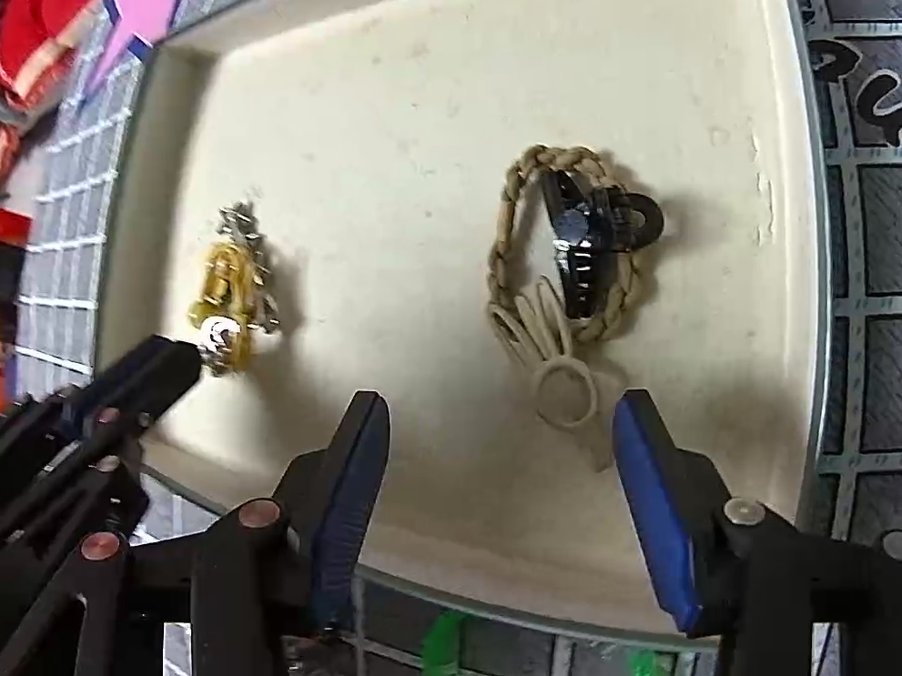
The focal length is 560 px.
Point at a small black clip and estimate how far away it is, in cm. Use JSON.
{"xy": [606, 221], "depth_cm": 14.4}
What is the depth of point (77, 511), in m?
0.110
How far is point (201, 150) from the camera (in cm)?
25.2
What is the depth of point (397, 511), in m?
0.174
